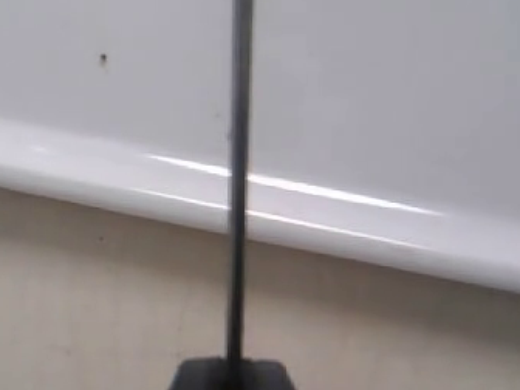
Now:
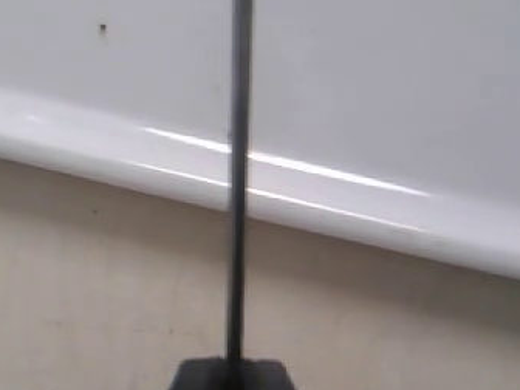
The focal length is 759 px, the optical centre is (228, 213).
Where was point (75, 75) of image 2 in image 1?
[78, 104]
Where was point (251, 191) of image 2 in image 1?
[253, 213]
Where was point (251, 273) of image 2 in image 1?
[255, 289]
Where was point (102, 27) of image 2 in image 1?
[103, 57]
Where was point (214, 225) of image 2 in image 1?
[219, 249]
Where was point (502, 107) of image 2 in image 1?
[500, 123]
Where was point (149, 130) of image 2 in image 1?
[152, 157]
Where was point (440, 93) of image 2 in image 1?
[438, 111]
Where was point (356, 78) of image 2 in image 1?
[355, 99]
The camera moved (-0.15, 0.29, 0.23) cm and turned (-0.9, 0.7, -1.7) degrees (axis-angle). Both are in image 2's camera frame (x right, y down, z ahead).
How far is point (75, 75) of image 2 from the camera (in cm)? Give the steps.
Same point in image 1: (78, 104)
Lens distortion: small
With the camera's turn undone = (78, 104) rotated by (0.9, -0.7, 1.7) degrees = (71, 87)
Shift in y = 87 - 75 = 12 px
Pixels from centre = 87 - 213 = -126 px
Depth = (focal length · move down - pixels from centre · move ahead) / shift = (759 · 0.29 - (-126) · 0.23) / 12 = (220.11 - (-28.98)) / 12 = 249.09 / 12 = 20.8 cm
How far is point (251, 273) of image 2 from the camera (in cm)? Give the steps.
Same point in image 1: (255, 289)
Lens distortion: small
With the camera's turn undone = (255, 289) rotated by (0.9, -0.7, 1.7) degrees = (244, 278)
Shift in x = 244 - 251 = -7 px, too small to triangulate
Depth ≈ 19.5 cm
